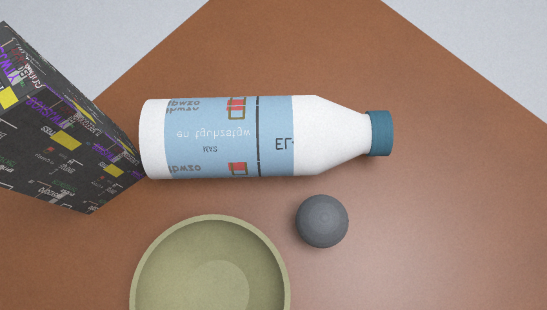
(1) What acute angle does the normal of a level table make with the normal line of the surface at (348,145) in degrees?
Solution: 47
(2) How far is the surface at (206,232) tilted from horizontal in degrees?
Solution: 52
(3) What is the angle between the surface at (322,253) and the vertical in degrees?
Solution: 90
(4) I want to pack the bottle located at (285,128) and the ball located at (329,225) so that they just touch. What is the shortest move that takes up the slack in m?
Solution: 0.013
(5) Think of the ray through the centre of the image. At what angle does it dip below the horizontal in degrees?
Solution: 73
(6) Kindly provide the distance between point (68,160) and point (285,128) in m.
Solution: 0.119
